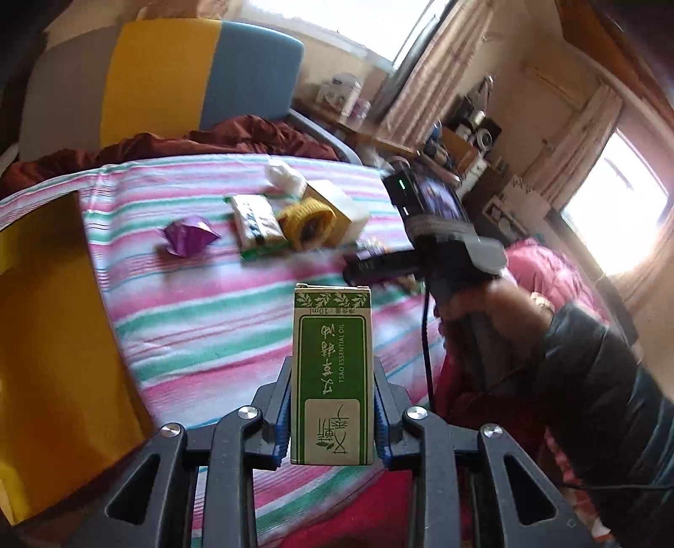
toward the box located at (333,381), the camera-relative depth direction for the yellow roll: closer
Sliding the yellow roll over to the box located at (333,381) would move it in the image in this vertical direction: down.
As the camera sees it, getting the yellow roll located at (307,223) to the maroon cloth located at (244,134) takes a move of 7.5 in left, 12.6 in up and 9.7 in forward.
